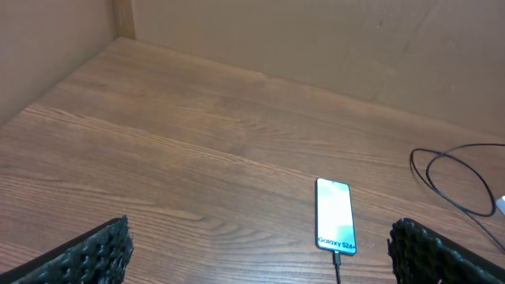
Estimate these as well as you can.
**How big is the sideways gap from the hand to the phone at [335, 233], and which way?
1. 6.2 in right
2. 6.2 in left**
1. 6.2 in right

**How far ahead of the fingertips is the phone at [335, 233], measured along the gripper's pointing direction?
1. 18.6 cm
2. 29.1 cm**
2. 29.1 cm

